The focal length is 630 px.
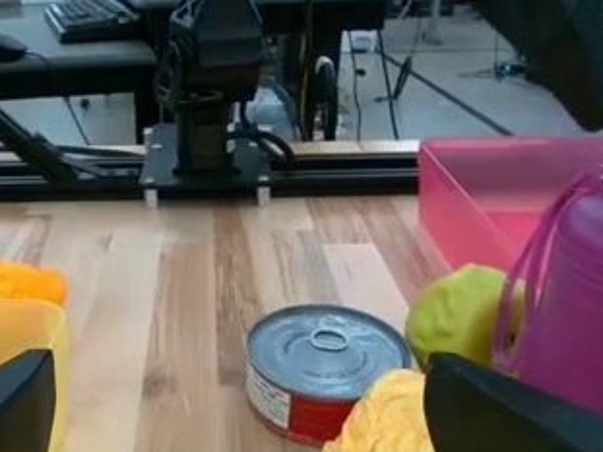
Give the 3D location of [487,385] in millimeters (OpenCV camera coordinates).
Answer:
(26, 23, 95)

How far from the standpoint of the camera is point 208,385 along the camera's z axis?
354mm

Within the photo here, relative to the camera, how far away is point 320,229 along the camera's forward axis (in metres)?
0.562

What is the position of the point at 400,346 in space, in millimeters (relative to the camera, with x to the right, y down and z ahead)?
(51, 64, 344)

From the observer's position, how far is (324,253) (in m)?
0.521

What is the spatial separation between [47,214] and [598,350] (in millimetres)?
478

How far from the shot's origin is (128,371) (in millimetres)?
359

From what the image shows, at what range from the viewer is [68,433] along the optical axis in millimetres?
307

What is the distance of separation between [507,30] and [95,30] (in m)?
0.951

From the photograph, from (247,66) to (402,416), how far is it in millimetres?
385

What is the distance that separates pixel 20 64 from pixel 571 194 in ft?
2.848

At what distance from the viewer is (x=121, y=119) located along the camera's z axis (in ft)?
3.395

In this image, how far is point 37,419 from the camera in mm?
88

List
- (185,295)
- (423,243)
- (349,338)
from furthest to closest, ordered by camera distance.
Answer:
(423,243)
(185,295)
(349,338)

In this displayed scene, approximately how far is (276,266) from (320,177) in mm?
168

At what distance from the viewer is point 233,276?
1.555 ft

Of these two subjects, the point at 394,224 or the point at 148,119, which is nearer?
the point at 394,224

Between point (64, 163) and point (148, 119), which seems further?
point (148, 119)

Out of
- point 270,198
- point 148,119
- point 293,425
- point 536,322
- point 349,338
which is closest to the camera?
point 536,322

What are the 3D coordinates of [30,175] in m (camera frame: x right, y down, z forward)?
(-0.273, -0.052, 0.601)

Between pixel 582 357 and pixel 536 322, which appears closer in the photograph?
pixel 582 357

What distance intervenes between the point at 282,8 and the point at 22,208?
0.678 m

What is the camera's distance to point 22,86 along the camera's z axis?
927 millimetres
